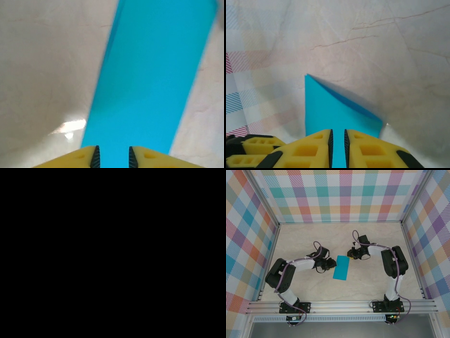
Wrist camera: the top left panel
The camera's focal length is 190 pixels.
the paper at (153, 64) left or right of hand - Right.
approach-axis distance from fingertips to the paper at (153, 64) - 0.059 meters.
